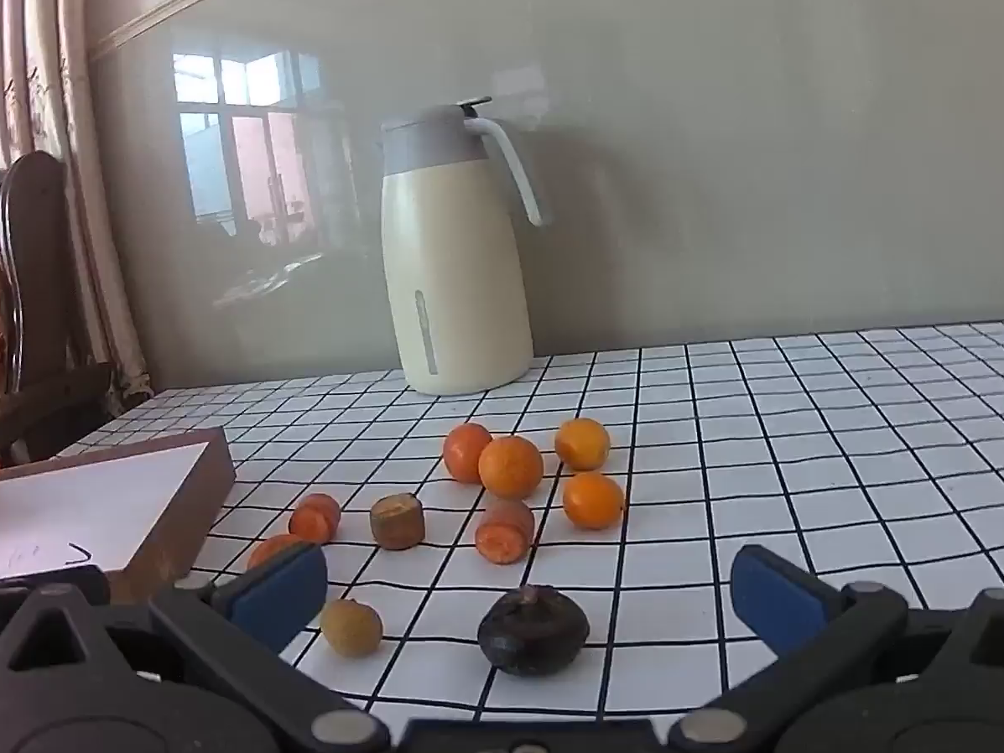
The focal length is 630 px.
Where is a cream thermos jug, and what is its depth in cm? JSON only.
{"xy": [450, 253], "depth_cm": 55.9}
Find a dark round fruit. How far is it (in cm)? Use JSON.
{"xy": [534, 628], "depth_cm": 23.8}
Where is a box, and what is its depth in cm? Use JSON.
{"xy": [133, 511], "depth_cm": 42.8}
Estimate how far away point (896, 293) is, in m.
0.610
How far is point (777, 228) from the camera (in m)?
0.619
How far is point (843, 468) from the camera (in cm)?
35.8
